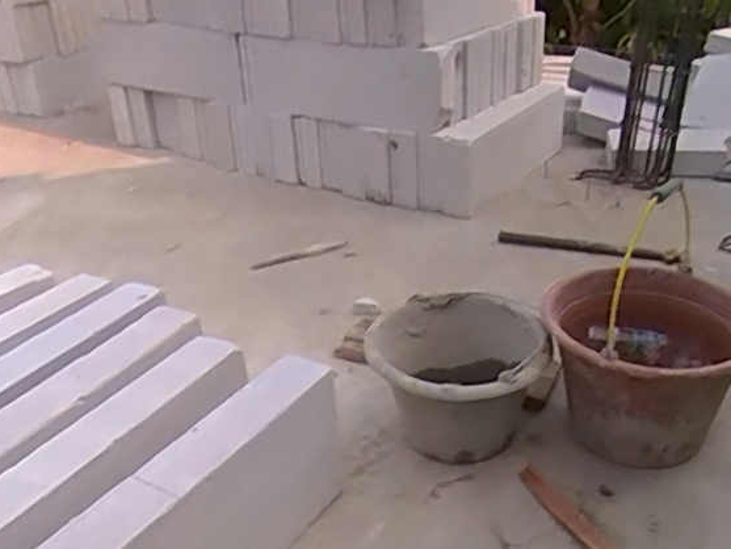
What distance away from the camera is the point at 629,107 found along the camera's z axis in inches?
80.07

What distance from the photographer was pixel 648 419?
0.957m

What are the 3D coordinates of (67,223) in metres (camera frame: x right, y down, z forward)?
(-0.762, -0.130, 2.033)

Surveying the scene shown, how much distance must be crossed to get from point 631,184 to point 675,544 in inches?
40.87

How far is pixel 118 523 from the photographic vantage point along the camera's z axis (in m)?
0.758

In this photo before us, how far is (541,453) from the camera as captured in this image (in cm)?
105.4

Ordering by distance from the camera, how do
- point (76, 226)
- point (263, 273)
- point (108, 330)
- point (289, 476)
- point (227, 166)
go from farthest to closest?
point (227, 166)
point (76, 226)
point (263, 273)
point (108, 330)
point (289, 476)

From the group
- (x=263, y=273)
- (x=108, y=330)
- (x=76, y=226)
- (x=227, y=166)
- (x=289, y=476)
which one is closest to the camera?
(x=289, y=476)

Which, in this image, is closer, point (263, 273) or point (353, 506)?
point (353, 506)

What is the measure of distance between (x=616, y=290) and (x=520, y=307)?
0.133 metres

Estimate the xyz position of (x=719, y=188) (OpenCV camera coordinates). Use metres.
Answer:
(0.744, -0.181, 1.607)

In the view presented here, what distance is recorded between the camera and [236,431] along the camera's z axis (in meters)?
0.862

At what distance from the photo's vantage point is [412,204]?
1.850 meters

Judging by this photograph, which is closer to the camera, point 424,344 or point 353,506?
point 353,506

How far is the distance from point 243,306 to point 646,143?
1.058m

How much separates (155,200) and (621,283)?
1.373 m

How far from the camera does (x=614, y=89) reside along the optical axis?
2.054 metres

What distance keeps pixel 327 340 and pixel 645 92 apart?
120.2 cm

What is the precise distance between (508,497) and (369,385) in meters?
0.287

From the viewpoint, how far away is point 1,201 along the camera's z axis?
2.125 metres

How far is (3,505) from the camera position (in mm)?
800

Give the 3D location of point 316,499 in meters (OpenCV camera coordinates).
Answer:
(-0.060, 0.279, 0.968)

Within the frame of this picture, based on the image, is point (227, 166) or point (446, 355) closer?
point (446, 355)
